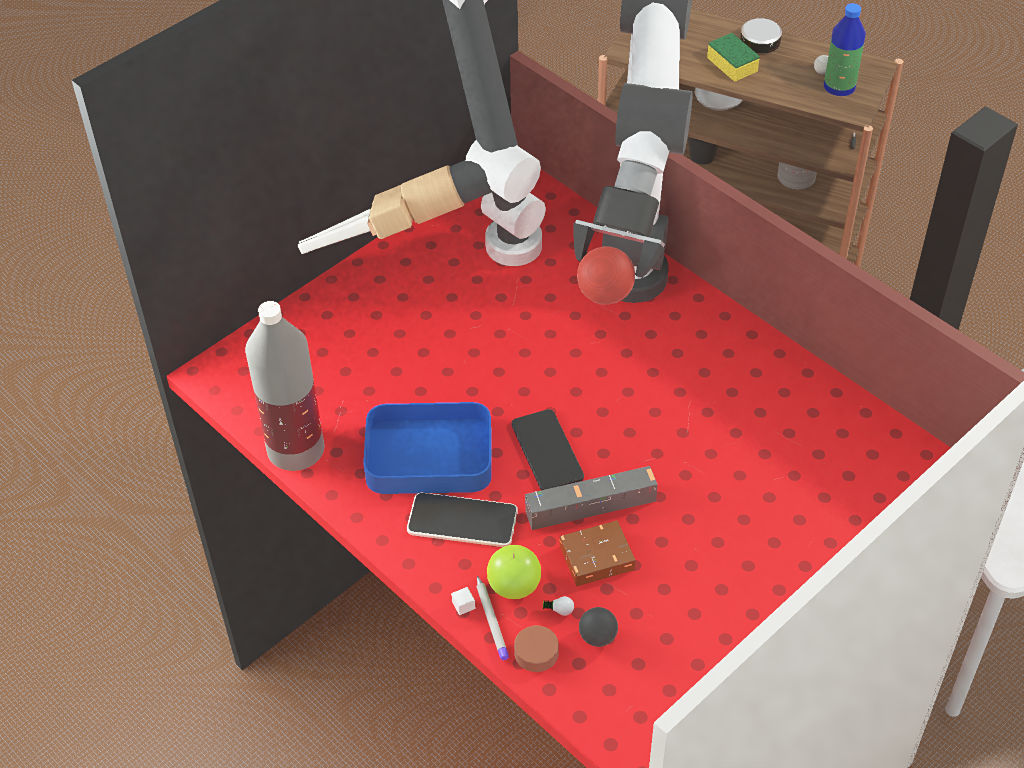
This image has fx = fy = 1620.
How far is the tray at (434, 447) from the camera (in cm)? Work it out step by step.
Real size ≈ 19.4 cm
Opposite edges: (364, 449), (491, 446)
Size in pixels = √((491 - 364)² + (449 - 446)²) = 127 px
Distance from the camera = focal length × real size / size in pixels = 1620 × 19.4 / 127 = 247.5 cm
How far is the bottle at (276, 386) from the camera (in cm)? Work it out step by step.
Real size ≈ 8.5 cm
Opposite edges: (254, 391), (313, 379)
Size in pixels = √((313 - 254)² + (391 - 379)²) = 60 px
Distance from the camera = focal length × real size / size in pixels = 1620 × 8.5 / 60 = 229.5 cm
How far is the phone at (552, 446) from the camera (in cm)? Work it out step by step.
Real size ≈ 6.9 cm
Opposite edges: (527, 459), (567, 440)
Size in pixels = √((567 - 527)² + (459 - 440)²) = 44 px
Distance from the camera = focal length × real size / size in pixels = 1620 × 6.9 / 44 = 254.0 cm
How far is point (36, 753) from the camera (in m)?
3.143
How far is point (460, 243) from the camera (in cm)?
275.7
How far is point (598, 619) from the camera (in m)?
2.205
